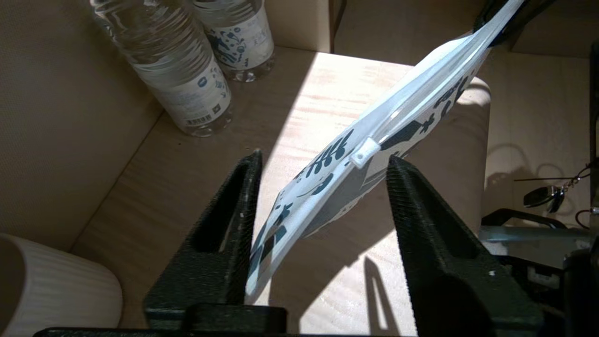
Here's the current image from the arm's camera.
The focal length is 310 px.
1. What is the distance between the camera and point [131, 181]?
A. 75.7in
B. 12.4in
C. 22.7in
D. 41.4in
B.
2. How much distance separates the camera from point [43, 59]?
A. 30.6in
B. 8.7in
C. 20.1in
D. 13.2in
B.
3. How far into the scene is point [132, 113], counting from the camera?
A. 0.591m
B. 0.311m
B.
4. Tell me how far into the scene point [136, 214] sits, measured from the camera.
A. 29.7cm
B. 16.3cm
A.
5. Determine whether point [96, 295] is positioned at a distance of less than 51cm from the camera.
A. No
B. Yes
B.
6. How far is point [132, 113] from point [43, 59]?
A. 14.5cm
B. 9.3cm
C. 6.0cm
B.
